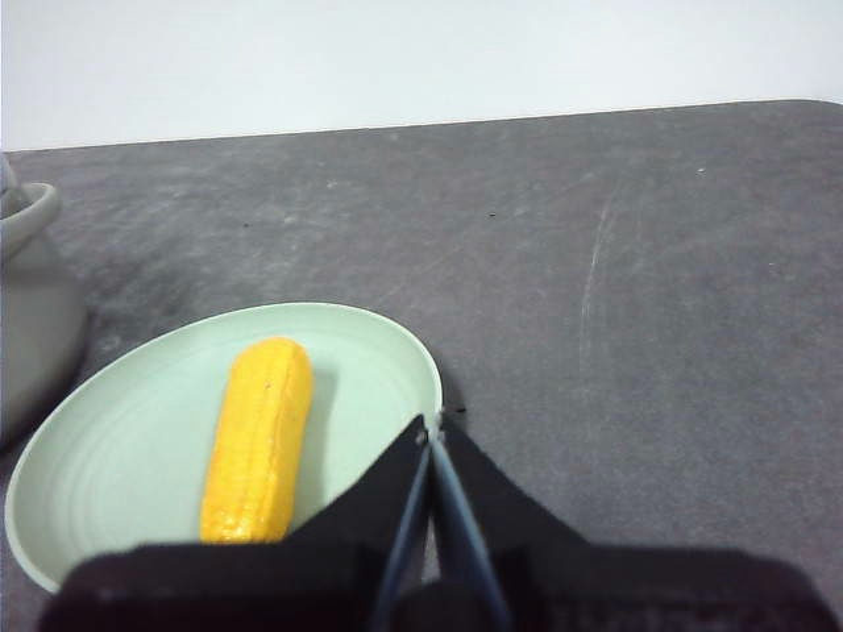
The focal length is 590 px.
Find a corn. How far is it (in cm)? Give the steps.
Location: (250, 483)
Edge pixels: (217, 435), (299, 448)
Size in pixels = √((299 − 217)² + (448 − 435)²) = 83 px
True size ≈ 3.6 cm
Depth = focal length × true size ÷ size in pixels = 590 × 3.6 ÷ 83 = 25.6 cm
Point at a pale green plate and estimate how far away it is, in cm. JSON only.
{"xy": [109, 477], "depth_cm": 29.4}
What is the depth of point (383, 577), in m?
0.074
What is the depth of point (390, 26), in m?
0.716
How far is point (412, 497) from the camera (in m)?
0.096
